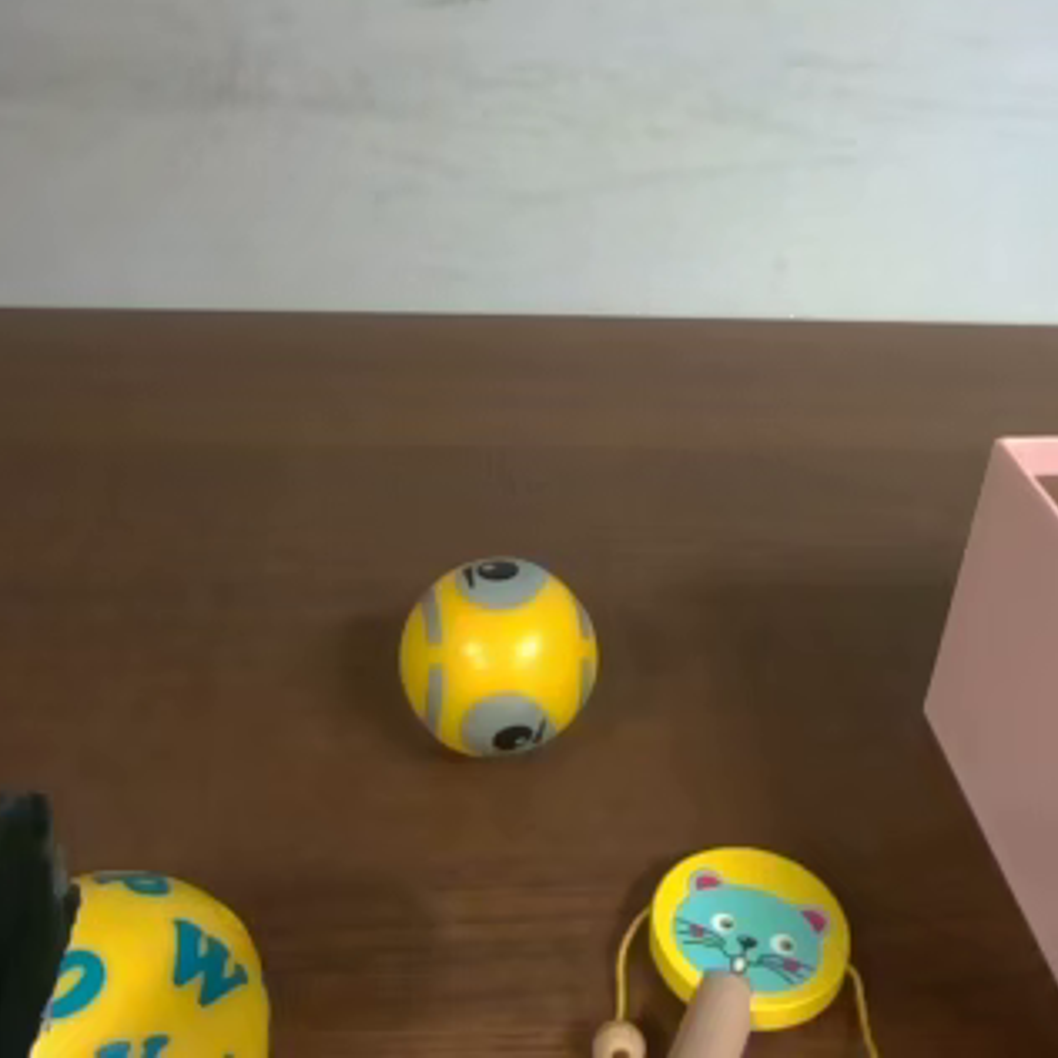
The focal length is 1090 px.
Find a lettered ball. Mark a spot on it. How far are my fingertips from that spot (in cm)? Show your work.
Where the fingertips would meet: at (582, 843), depth ~ 9.5 cm
Lettered ball: at (497, 667), depth ~ 30.5 cm
Forward = object depth - fingertip depth = 30.5 - 9.5 = 21.0 cm
Right of the fingertips ~ -2.6 cm
Down from the fingertips ~ 2.5 cm
Straight-line distance = sqrt(forward**2 + right**2 + down**2) = sqrt(21.0**2 + (-2.6)**2 + 2.5**2) = 21.3 cm
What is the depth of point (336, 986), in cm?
26.5
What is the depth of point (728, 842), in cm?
30.9
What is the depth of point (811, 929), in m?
0.273
